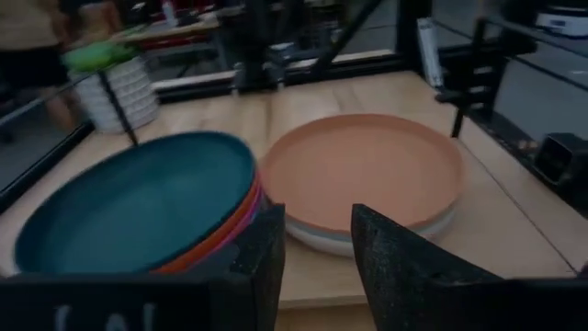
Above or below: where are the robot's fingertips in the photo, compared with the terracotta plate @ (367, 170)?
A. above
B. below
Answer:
B
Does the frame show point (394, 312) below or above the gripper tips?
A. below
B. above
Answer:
A
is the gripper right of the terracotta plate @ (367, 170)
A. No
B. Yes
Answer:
A
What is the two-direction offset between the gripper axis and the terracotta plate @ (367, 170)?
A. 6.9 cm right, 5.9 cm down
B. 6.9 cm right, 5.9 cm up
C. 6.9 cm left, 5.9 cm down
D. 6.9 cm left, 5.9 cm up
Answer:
A
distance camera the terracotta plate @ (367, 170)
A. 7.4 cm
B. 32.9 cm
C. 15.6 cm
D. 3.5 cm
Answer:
B
